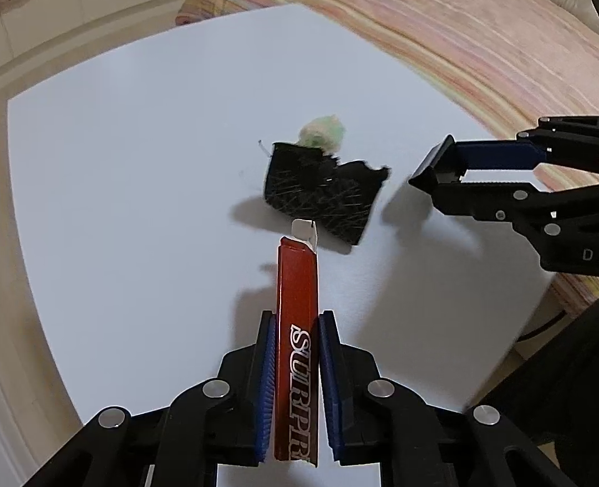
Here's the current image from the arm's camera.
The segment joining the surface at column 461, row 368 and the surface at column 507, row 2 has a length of 61.6 inches.
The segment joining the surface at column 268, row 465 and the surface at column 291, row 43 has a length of 12.7 inches.
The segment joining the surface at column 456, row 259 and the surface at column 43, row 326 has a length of 8.8 inches.
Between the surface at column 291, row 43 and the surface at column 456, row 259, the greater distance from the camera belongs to the surface at column 291, row 43.
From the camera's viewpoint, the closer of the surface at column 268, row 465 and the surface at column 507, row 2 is the surface at column 268, row 465.
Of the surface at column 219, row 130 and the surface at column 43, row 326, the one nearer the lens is the surface at column 43, row 326.
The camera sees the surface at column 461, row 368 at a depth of 5.8 inches.
